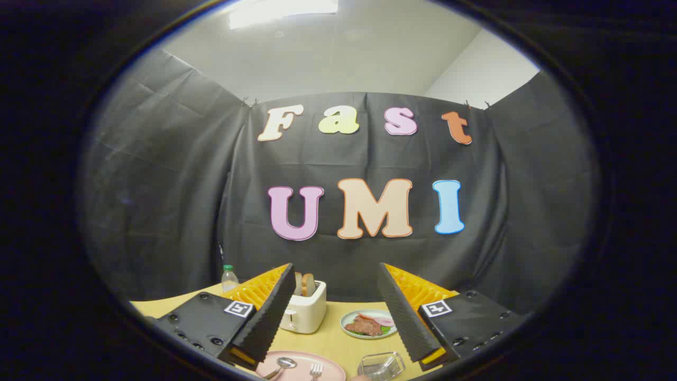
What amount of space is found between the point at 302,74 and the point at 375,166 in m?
1.542

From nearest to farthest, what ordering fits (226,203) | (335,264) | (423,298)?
(423,298) < (335,264) < (226,203)

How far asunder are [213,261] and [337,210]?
82.3 centimetres

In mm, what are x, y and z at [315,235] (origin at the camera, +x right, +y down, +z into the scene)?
(-123, 199, 763)

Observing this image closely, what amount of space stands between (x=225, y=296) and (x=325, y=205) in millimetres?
717

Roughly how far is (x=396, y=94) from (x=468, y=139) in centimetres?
54.7

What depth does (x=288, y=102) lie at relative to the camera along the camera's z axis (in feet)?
3.124

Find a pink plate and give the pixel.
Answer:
[296,365]

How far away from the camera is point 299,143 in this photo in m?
0.868

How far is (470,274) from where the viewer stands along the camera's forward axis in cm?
62.2

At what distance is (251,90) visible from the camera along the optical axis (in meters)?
1.371

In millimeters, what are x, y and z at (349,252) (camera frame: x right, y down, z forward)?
(30, 278, 733)

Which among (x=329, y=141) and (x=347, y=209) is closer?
(x=347, y=209)

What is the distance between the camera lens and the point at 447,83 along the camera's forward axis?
41.05 inches

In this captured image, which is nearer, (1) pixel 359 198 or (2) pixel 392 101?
(1) pixel 359 198

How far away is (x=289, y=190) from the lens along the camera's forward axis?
0.817 metres

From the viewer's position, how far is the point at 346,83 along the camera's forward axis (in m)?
1.418

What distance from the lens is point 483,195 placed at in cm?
69.4
